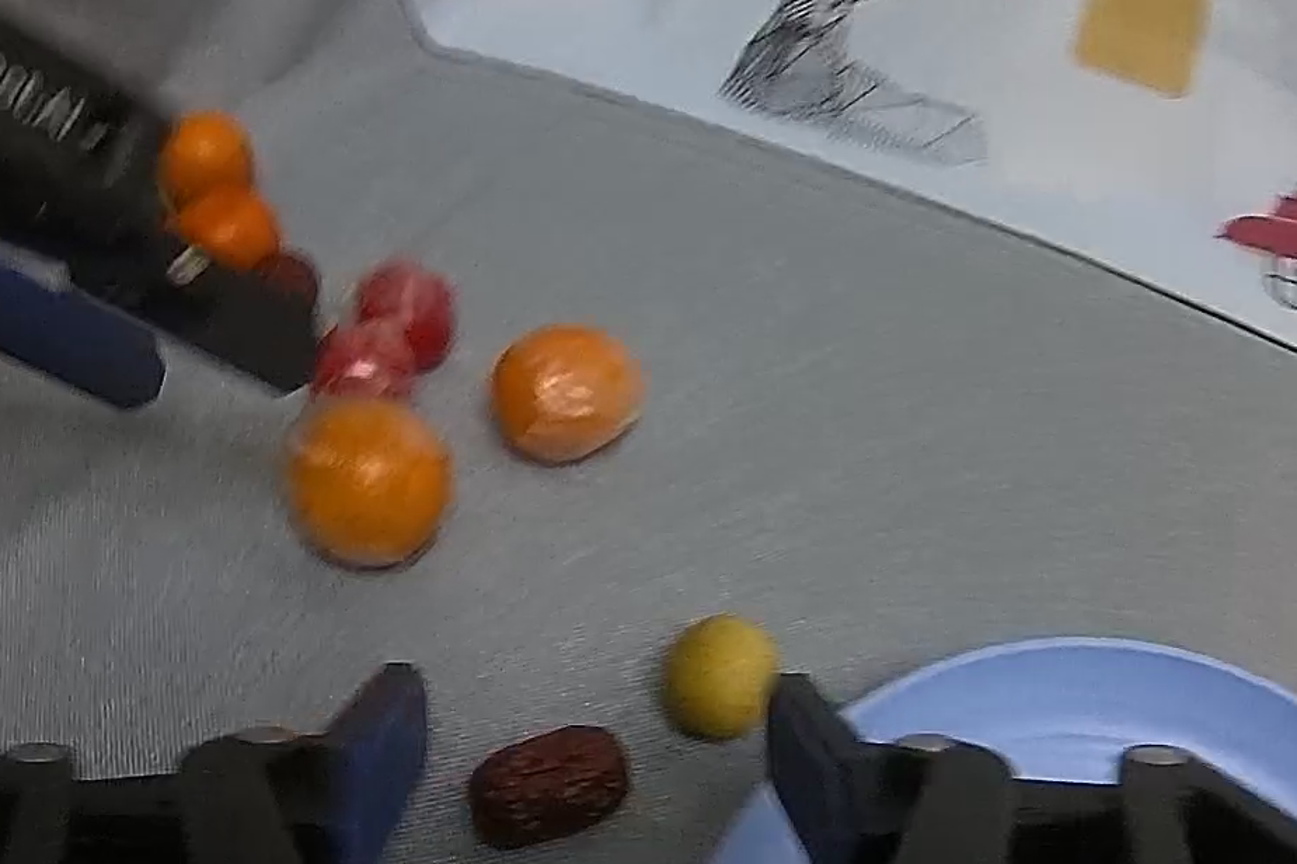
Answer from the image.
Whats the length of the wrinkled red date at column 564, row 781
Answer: about 0.033 m
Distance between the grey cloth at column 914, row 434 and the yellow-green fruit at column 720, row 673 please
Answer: about 0.126 m
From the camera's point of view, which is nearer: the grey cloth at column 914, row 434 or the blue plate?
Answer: the blue plate
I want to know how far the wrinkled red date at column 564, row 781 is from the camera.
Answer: about 0.200 m
